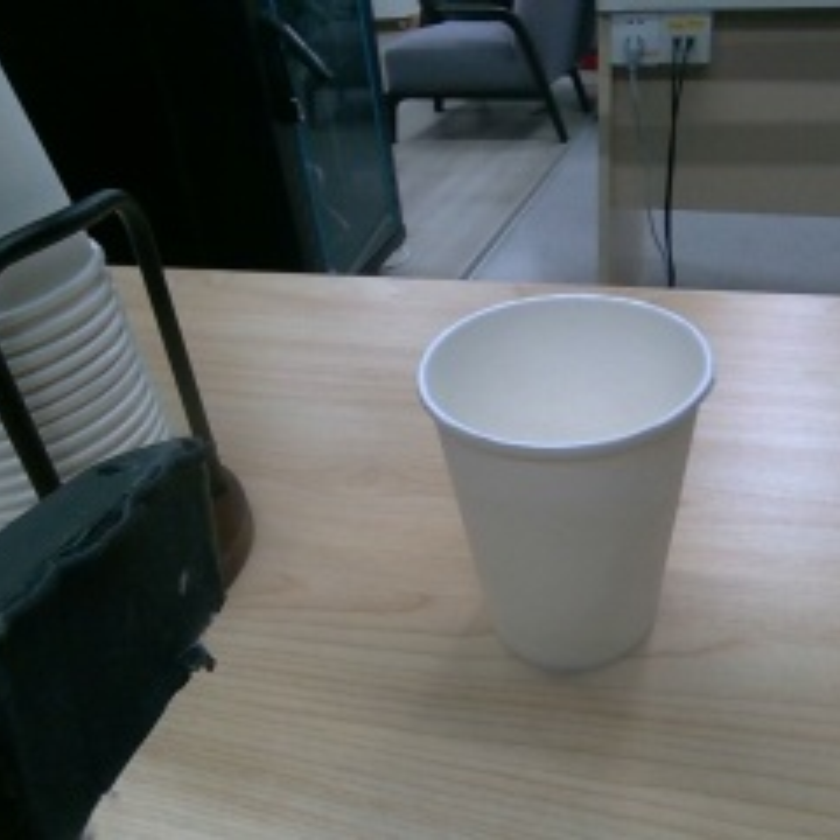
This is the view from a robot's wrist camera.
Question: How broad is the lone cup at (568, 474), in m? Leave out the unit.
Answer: 0.061

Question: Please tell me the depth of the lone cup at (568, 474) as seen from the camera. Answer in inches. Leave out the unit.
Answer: 6.7

